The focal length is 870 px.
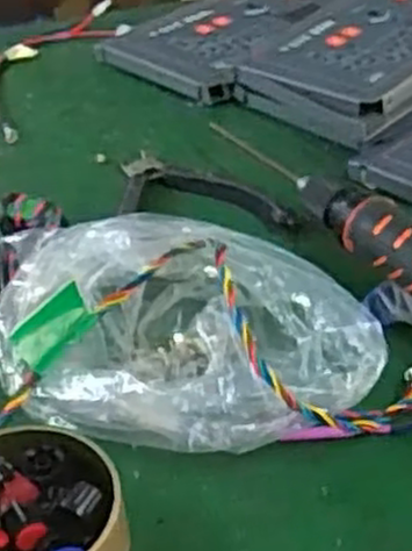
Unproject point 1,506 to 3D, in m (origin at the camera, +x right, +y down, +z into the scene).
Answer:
(-0.100, 0.113, 0.423)

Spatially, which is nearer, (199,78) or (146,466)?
(146,466)

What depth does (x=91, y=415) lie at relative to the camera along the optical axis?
0.48 m

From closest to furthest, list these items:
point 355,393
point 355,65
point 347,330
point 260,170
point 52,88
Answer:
point 355,393 < point 347,330 < point 260,170 < point 355,65 < point 52,88

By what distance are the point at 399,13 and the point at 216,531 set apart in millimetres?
550

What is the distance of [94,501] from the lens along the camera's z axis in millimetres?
419

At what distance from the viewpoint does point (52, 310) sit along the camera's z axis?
0.52 meters

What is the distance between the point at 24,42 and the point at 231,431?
549mm

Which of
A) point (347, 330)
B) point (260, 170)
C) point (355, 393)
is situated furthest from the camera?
point (260, 170)

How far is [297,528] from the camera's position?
1.396 ft

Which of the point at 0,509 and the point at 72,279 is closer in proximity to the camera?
the point at 0,509

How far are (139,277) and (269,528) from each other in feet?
0.63

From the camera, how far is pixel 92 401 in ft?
1.57

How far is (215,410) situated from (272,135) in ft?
1.11

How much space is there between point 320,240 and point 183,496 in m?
0.24

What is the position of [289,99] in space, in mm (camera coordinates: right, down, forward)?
(68, -141, 722)

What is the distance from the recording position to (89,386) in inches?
18.59

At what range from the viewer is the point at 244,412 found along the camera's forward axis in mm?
448

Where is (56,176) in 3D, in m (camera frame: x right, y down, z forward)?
(-0.116, -0.076, 0.701)

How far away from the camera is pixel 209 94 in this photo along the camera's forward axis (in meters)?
0.77

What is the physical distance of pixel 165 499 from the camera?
0.45 meters

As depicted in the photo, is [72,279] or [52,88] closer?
[72,279]

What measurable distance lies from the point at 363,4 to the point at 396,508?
1.748ft
